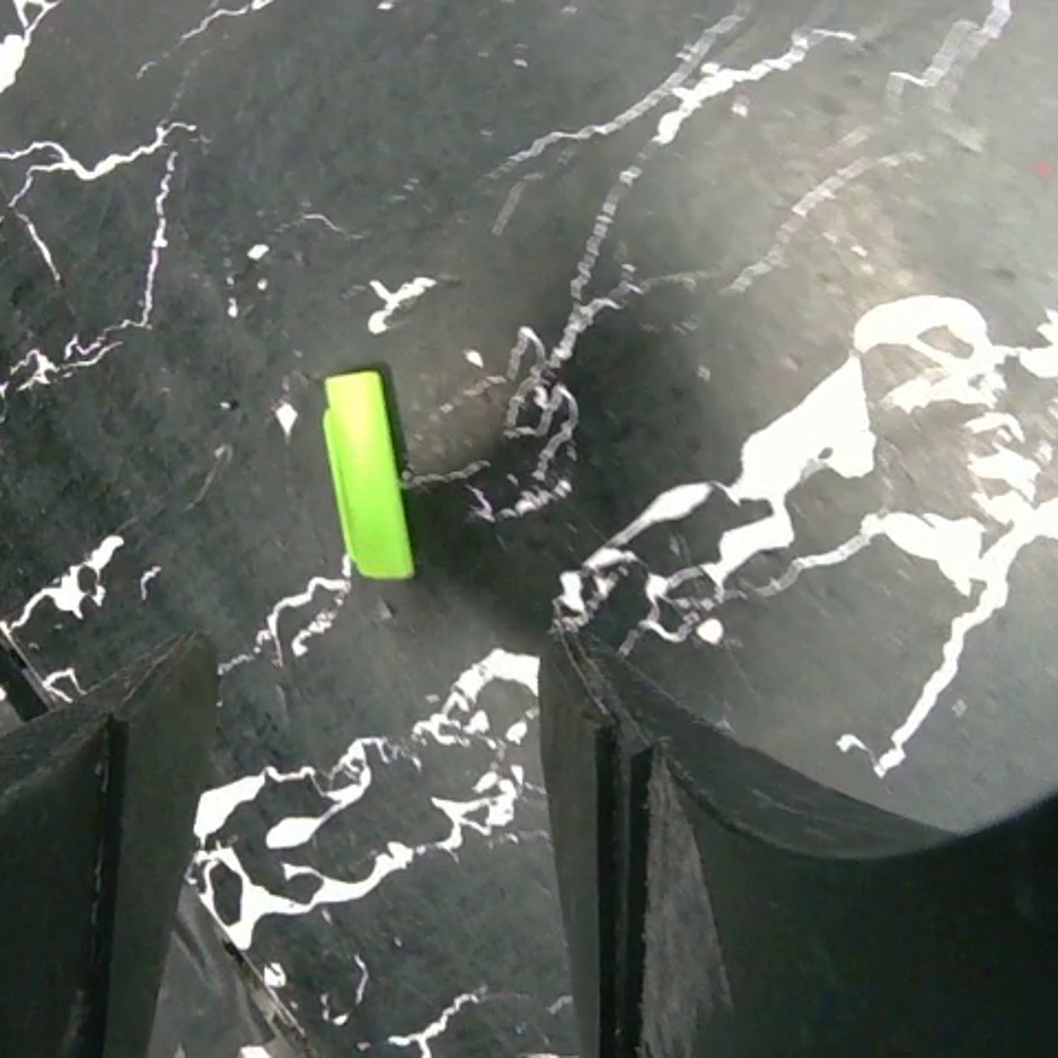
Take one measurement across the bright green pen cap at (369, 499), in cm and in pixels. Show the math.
Physical size ~ 4.2 cm
Edges: (349, 376), (382, 578)
Size in pixels = sqrt((382 - 349)**2 + (578 - 376)**2) = 205 px
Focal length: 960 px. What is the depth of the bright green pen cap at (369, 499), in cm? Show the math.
Distance from the camera = focal length * physical size / size in pixels = 960 * 4.2 / 205 = 19.7 cm
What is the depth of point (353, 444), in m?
0.19
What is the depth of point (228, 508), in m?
0.21
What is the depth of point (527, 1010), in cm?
22.4
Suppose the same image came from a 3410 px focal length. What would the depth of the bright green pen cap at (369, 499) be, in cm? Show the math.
Distance from the camera = focal length * physical size / size in pixels = 3410 * 4.2 / 205 = 69.9 cm
